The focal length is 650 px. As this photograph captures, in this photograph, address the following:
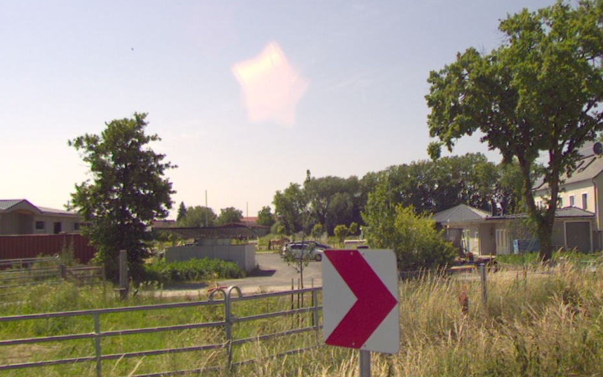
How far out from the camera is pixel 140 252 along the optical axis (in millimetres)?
34993

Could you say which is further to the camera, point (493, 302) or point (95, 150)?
point (95, 150)

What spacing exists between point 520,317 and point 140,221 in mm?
26409

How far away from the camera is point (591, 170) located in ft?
170

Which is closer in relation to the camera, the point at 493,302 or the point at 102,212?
the point at 493,302

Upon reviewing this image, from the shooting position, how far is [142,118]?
116ft

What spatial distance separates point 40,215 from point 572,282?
70.4 meters

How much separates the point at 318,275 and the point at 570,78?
55.6 ft

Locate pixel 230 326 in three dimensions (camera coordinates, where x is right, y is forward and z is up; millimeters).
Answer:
(-1873, 17011, -3519)

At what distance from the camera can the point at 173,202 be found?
120 feet

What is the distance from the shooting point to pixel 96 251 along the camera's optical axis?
36.7m

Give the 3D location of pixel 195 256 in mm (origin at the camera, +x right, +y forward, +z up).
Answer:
(-6537, 39827, -4086)

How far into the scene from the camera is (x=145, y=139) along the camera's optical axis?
117 ft

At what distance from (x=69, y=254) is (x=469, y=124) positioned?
78.4 ft

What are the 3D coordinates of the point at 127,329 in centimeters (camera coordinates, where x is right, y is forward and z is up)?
(-479, 1775, -373)

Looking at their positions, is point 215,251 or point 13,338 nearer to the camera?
point 13,338

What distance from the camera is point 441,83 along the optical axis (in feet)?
134

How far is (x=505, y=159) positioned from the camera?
134 ft

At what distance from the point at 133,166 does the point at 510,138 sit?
72.7ft

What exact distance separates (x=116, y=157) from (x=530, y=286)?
86.1ft

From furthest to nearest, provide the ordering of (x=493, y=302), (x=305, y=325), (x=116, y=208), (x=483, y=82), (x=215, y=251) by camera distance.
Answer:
(x=215, y=251) → (x=483, y=82) → (x=116, y=208) → (x=305, y=325) → (x=493, y=302)

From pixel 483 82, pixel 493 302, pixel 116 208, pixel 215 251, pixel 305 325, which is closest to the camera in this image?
pixel 493 302

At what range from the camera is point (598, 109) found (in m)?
37.0
